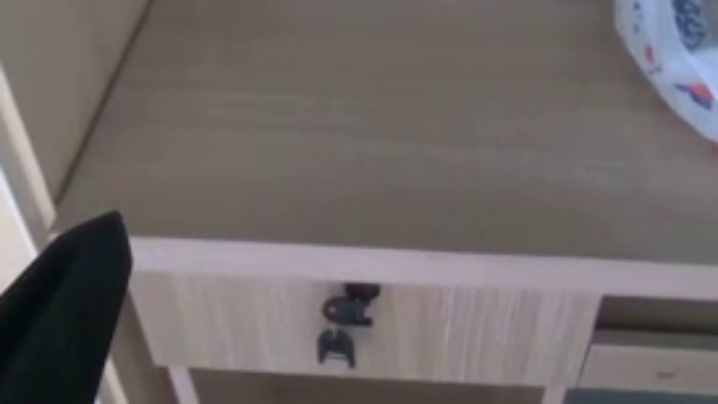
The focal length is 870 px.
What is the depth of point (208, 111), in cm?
56.0
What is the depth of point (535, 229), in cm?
49.8
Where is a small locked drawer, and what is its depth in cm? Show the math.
Position in the image: (231, 323)
Opposite edges: (143, 318), (588, 341)
Size in pixels = √((588 − 143)² + (341 − 318)²) = 446 px
Actual size ≈ 29.1 cm
Distance from the camera = focal length × actual size / size in pixels = 870 × 29.1 / 446 = 56.8 cm
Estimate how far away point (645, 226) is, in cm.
49.9
